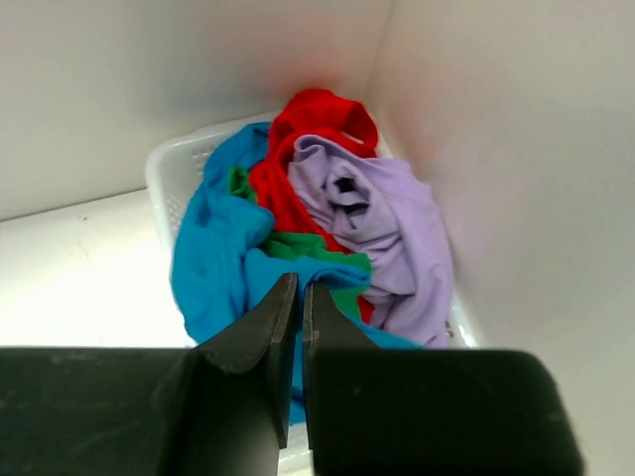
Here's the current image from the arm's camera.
For the fingertips to be even with the blue cloth at (221, 272), the arm must advance 119 millimetres.
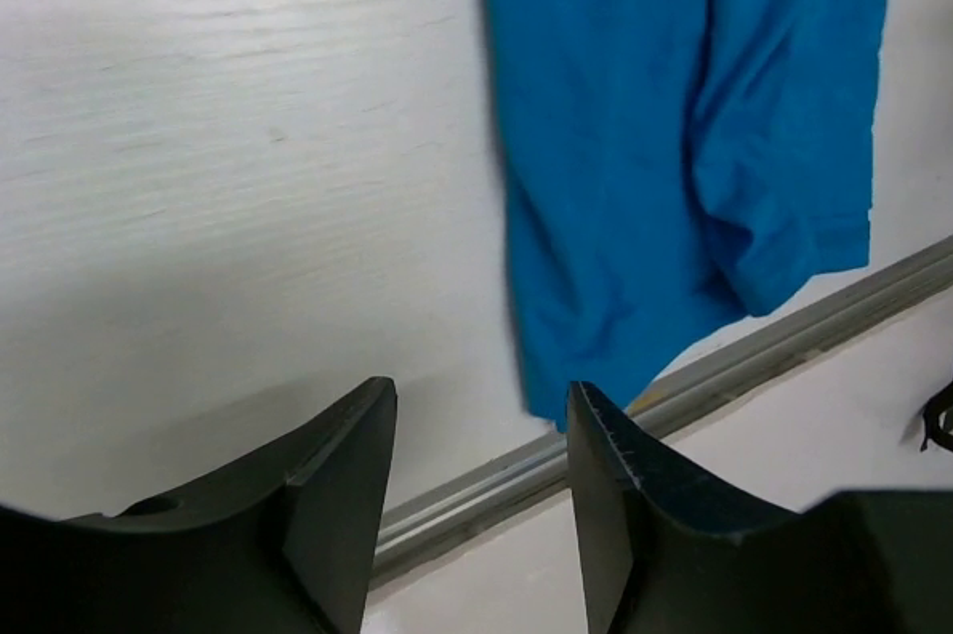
For the fingertips to be even with the blue cloth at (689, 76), the arm must advance 131 millimetres.
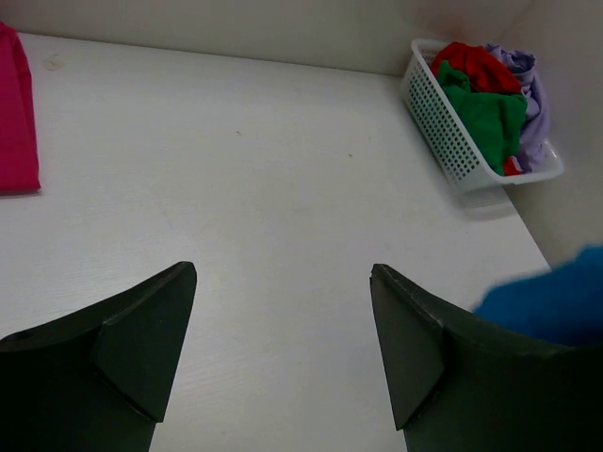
For the fingertips to be even with the cloth at (17, 126), the arm must advance 270 millimetres.
